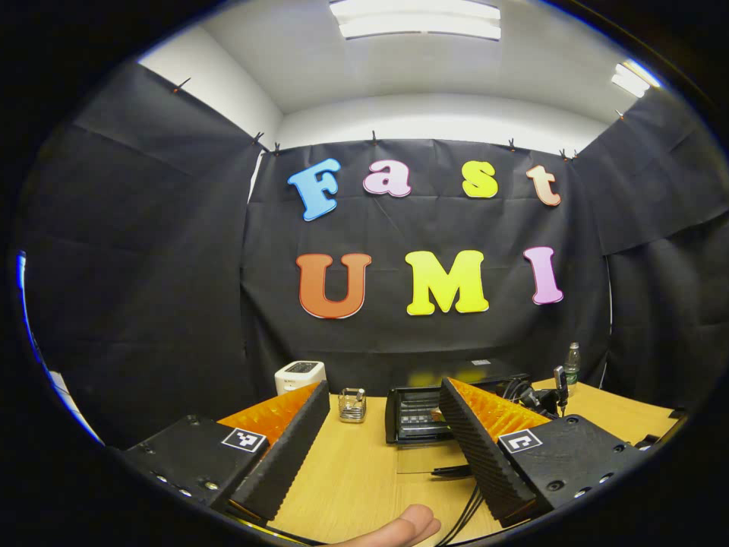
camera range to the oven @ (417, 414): 53 centimetres
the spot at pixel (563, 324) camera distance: 79 centimetres
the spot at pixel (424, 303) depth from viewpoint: 92 centimetres
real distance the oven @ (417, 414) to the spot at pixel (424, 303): 49 centimetres
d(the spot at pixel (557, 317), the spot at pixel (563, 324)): 4 centimetres
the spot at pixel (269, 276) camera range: 97 centimetres
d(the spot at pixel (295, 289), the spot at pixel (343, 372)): 43 centimetres
